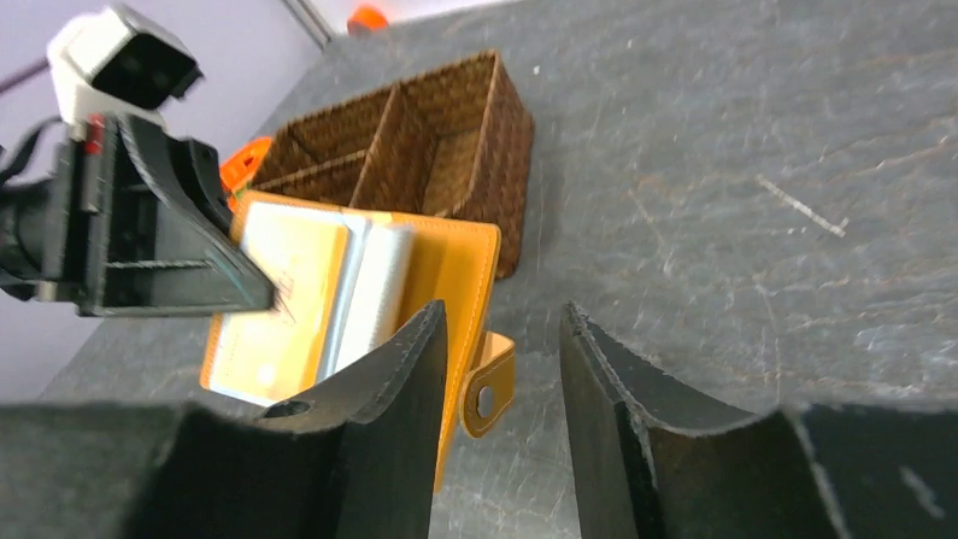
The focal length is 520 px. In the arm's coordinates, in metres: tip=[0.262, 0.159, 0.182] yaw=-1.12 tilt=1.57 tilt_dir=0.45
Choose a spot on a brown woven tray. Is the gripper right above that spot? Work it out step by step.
Brown woven tray: pixel (416, 150)
Where the gripper would land: (644, 474)
Error right in the picture ~ -0.160 m
Error up in the picture ~ 0.304 m
Picture right, in the arm's axes = (cos(yaw), sin(yaw)) = (cos(-1.12), sin(-1.12)) = (0.436, -0.900)
Picture up, in the arm's axes = (-sin(yaw), cos(yaw)) = (0.900, 0.436)
Move = error right * picture right + error up * picture up = -0.160 * (0.436, -0.900) + 0.304 * (0.900, 0.436) = (0.204, 0.277) m
New position = tip + move = (0.262, 0.159) + (0.204, 0.277) = (0.466, 0.436) m
Distance to move = sqrt(0.204**2 + 0.277**2) = 0.344 m
Lined up (within 0.02 m)? 0.344 >= 0.02, so no
